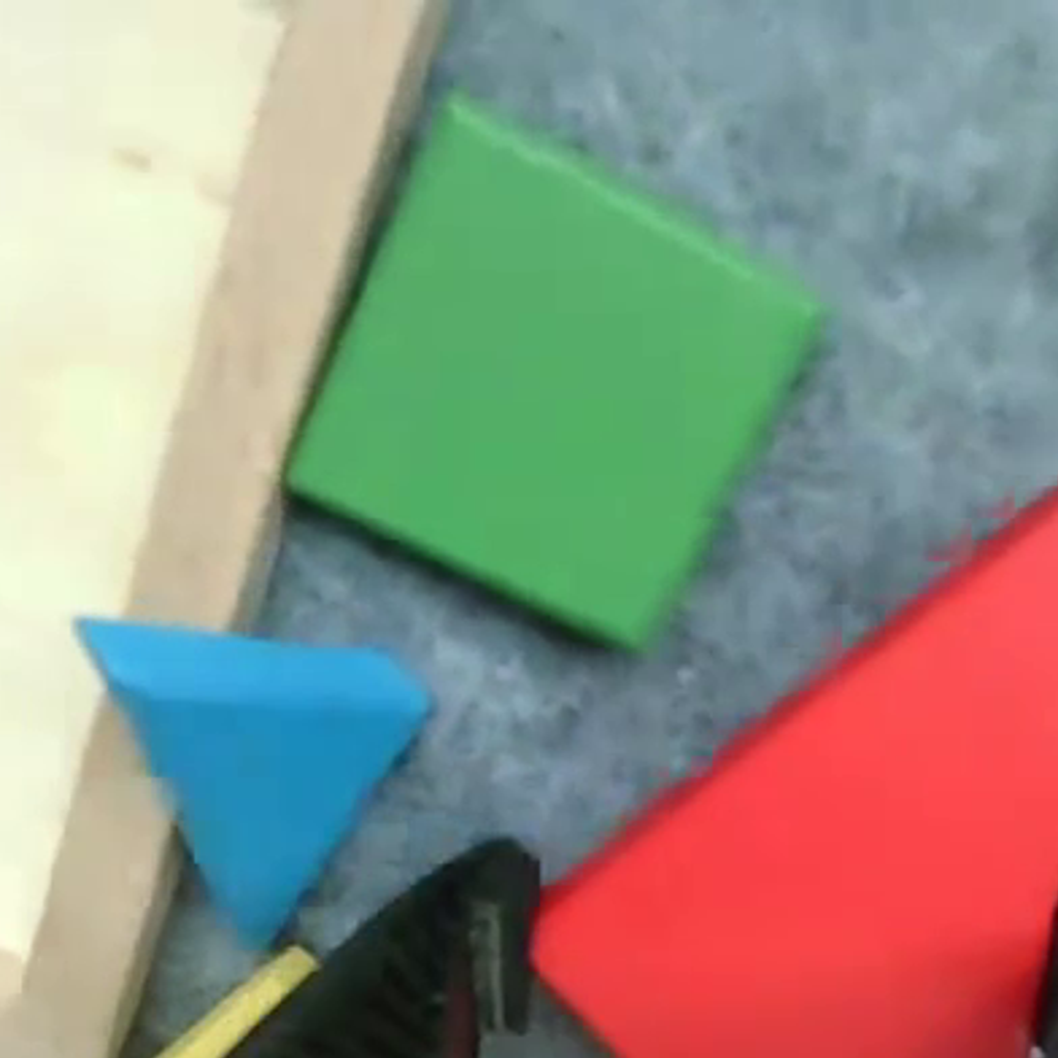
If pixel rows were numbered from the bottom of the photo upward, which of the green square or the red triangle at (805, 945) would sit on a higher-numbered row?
the green square

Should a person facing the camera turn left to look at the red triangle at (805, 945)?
yes

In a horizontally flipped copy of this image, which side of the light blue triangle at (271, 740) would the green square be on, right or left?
left

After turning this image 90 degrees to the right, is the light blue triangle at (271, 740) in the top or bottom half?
top

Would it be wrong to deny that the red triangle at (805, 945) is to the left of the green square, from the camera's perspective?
no

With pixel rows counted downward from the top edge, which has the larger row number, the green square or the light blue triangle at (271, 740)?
the light blue triangle

